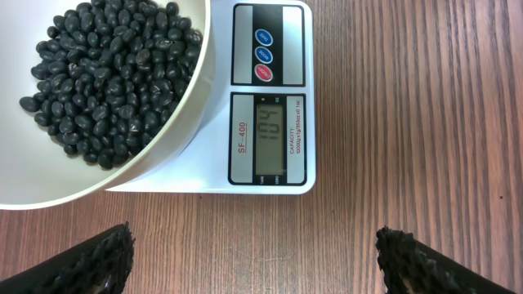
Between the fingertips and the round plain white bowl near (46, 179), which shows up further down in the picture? the fingertips
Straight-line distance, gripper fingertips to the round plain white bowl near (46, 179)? 5.6in
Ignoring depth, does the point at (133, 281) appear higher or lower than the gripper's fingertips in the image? lower
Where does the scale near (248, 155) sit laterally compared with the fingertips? 0.4in to the left
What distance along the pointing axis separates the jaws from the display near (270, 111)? 4.6in
